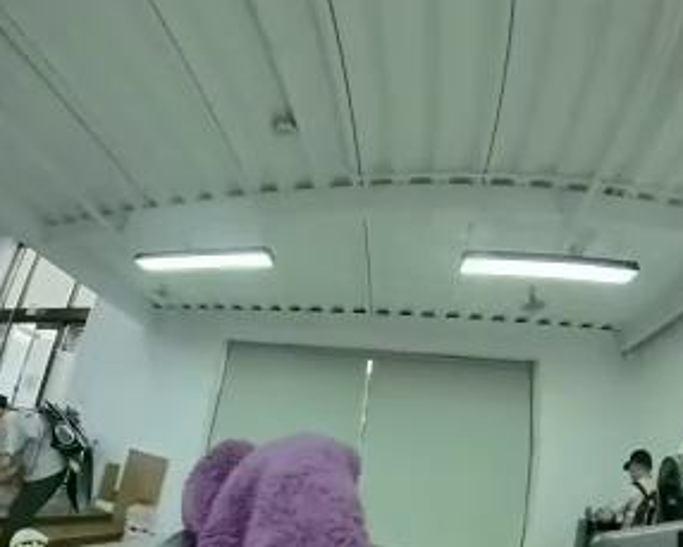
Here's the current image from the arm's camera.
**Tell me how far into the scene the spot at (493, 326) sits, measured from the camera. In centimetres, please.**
395.9 cm

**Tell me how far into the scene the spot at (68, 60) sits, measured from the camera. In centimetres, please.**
150.0 cm

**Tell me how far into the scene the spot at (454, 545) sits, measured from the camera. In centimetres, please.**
296.5 cm

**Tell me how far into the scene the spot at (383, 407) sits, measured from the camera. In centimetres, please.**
368.0 cm

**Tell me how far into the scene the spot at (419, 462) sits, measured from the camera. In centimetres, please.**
339.1 cm

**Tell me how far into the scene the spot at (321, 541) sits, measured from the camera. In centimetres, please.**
6.2 cm

